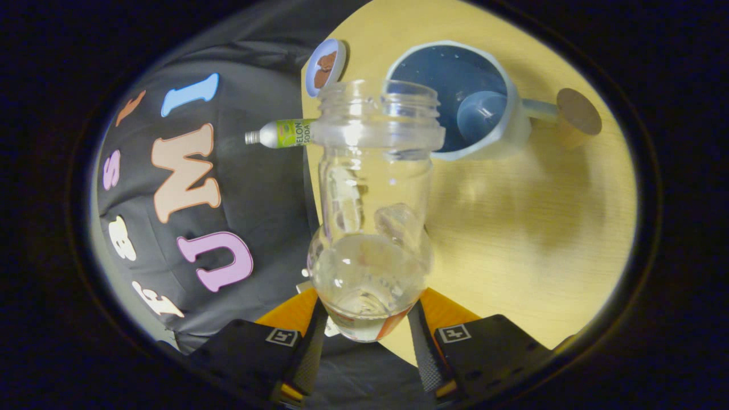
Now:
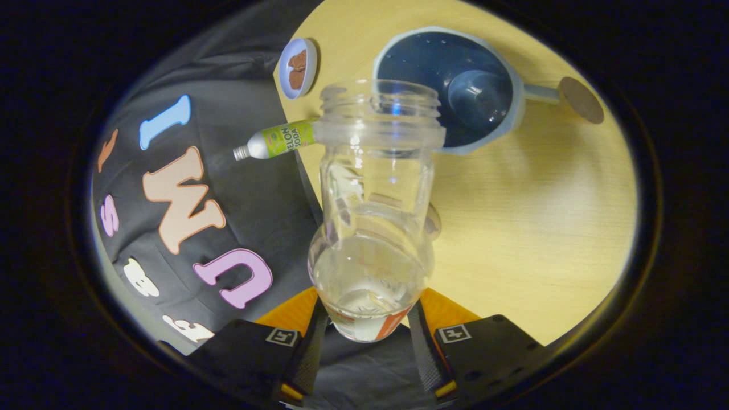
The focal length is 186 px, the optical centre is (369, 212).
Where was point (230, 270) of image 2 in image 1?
[213, 251]
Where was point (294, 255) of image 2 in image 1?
[280, 250]
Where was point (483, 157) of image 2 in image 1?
[480, 176]
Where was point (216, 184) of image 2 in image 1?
[221, 164]
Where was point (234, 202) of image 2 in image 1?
[234, 185]
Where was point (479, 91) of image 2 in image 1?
[490, 114]
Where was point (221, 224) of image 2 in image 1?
[215, 204]
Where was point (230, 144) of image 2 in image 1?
[244, 128]
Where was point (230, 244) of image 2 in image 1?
[219, 225]
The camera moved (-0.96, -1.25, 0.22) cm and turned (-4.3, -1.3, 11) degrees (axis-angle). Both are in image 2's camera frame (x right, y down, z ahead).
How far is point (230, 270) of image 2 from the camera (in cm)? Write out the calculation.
Same point in image 1: (213, 251)
Lens distortion: too large to triangulate
Estimated depth ≈ 53.1 cm
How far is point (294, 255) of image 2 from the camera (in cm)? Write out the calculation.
Same point in image 1: (280, 250)
Lens distortion: too large to triangulate
Estimated depth ≈ 68.4 cm
